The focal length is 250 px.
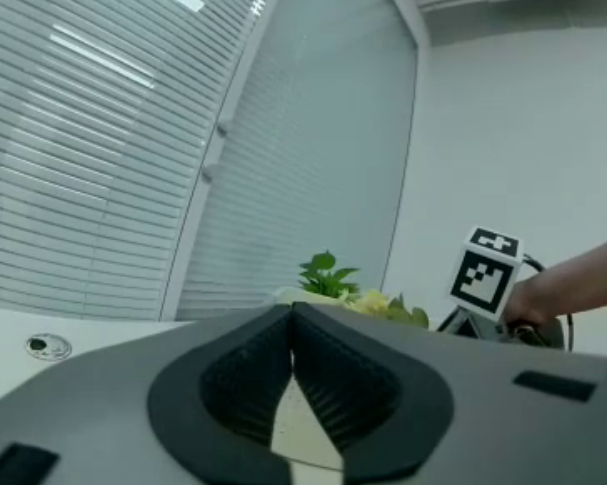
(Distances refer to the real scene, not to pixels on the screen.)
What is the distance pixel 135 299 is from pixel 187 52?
516 millimetres

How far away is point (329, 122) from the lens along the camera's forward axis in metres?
0.760

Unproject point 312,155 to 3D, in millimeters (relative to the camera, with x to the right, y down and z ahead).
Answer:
(29, -264, 735)

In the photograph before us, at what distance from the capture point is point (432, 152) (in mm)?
1310

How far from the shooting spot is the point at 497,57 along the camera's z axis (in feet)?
3.692

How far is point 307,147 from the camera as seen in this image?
2.332 feet

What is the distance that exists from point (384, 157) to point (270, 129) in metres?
0.678

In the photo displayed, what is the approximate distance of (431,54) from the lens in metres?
1.369

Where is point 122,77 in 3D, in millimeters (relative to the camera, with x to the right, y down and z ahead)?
(-328, -282, 324)

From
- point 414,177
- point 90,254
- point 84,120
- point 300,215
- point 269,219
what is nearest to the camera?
point 84,120

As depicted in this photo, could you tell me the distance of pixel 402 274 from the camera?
1.303 metres

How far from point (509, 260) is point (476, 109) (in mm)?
1532

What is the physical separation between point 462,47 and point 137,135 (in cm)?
202.8

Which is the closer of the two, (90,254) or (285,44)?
(90,254)

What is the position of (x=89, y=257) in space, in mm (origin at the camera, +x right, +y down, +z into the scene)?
(-376, 43, 368)

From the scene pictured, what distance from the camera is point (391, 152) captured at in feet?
3.713

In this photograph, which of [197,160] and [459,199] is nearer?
[197,160]

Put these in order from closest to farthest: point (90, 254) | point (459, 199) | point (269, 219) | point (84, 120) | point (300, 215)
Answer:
point (84, 120), point (90, 254), point (269, 219), point (300, 215), point (459, 199)

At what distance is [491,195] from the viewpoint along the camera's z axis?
1141 mm

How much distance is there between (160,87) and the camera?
38.0 centimetres

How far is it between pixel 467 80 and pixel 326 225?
1.414 meters

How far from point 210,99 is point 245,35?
199mm

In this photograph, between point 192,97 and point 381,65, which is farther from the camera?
point 381,65
